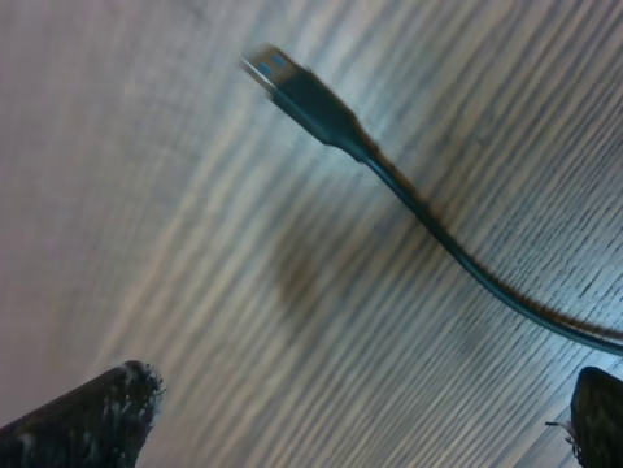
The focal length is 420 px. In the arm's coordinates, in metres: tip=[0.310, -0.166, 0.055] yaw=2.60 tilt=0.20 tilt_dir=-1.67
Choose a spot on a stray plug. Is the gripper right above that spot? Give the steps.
Stray plug: pixel (288, 85)
Spot straight below the gripper: (385, 284)
Offset right in the image ≈ -0.032 m
Offset up in the image ≈ 0.069 m
Image right, in the arm's axes = (cos(yaw), sin(yaw)) = (cos(2.60), sin(2.60)) = (-0.857, 0.516)
Image up, in the arm's axes = (-sin(yaw), cos(yaw)) = (-0.516, -0.857)
Move = offset right × image right + offset up × image up = -0.032 × (-0.857, 0.516) + 0.069 × (-0.516, -0.857) = (-0.008, -0.076) m
New position = tip + move = (0.310, -0.166) + (-0.008, -0.076) = (0.302, -0.242) m
Length of the move = √((-0.008)² + (-0.076)²) = 0.076 m
Lined up (within 0.02 m)? 0.076 ≥ 0.02, so no
